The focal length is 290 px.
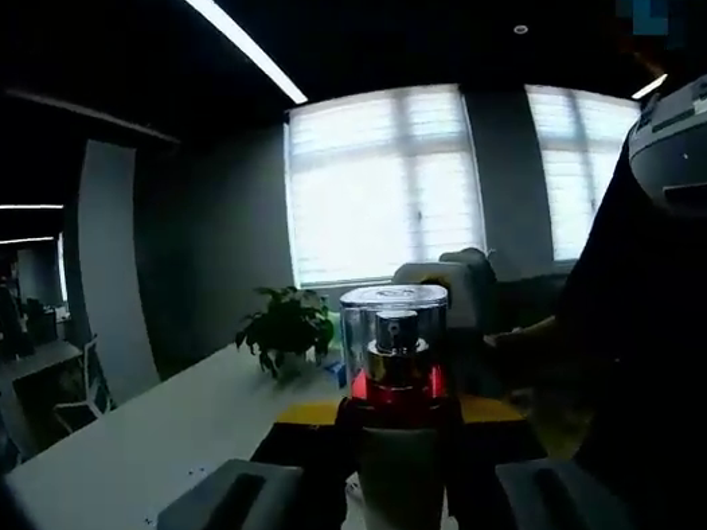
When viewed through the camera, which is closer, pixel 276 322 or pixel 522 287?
pixel 276 322

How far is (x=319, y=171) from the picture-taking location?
2680mm

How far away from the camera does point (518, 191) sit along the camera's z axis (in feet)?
7.314

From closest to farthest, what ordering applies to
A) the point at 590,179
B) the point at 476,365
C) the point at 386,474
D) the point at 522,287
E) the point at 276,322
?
1. the point at 386,474
2. the point at 476,365
3. the point at 276,322
4. the point at 522,287
5. the point at 590,179

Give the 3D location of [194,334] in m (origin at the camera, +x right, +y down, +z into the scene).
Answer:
(-2.009, 0.839, 3.091)

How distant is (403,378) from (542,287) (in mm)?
2091

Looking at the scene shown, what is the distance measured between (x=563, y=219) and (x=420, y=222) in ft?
4.678

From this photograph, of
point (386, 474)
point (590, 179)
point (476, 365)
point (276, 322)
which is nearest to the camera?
point (386, 474)

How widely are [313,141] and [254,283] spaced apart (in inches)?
61.08

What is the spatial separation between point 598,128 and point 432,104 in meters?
1.877

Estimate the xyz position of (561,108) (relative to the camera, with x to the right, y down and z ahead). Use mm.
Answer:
(2062, -1644, 2015)

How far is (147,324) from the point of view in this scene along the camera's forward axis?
3.283 m

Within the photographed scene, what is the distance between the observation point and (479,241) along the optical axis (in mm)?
2382

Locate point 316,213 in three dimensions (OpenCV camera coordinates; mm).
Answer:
(-362, -496, 2714)

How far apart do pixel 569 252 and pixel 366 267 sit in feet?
6.534

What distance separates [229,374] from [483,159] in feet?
8.312

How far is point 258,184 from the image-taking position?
9.147 ft

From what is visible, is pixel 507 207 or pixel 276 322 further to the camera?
pixel 507 207

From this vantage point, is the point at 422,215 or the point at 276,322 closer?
the point at 276,322

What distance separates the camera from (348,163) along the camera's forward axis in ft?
8.548

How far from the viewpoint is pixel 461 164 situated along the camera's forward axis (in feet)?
7.751

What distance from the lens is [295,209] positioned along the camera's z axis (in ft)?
9.062

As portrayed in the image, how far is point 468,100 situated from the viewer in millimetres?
2253
